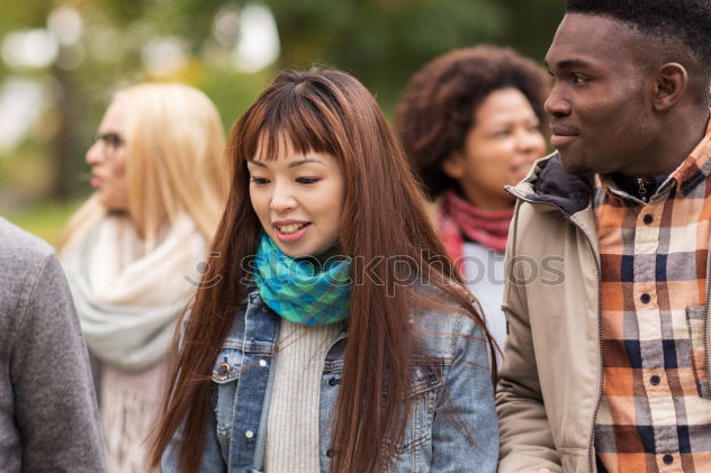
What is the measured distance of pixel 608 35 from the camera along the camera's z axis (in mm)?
2425

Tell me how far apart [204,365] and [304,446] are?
0.33 m

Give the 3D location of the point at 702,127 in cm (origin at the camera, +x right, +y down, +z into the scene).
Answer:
(78, -24, 249)

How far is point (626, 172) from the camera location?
2.50 meters

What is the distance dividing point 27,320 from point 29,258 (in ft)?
0.49

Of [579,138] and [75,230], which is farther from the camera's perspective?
[75,230]

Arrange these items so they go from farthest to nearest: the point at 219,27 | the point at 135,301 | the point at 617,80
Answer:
the point at 219,27 → the point at 135,301 → the point at 617,80

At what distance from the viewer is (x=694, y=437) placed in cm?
238

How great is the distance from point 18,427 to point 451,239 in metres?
1.69

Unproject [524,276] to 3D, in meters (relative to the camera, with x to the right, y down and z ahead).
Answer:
(0.41, 0.10, 2.70)

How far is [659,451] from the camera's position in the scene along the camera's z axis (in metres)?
2.41

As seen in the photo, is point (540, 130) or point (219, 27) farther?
point (219, 27)

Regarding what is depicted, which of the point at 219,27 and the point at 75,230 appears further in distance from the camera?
the point at 219,27

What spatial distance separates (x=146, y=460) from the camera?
3.62 metres

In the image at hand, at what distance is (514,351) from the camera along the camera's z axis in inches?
109

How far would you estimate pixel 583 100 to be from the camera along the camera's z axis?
243 centimetres

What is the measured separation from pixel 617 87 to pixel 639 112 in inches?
3.0

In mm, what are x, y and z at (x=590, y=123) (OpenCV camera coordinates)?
(512, -248, 2429)

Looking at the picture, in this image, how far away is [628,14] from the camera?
2.42 m

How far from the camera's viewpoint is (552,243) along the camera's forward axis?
8.62 ft

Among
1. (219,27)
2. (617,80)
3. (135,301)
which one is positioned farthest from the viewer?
(219,27)

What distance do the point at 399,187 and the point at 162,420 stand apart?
2.73ft

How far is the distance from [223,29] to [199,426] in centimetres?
1552
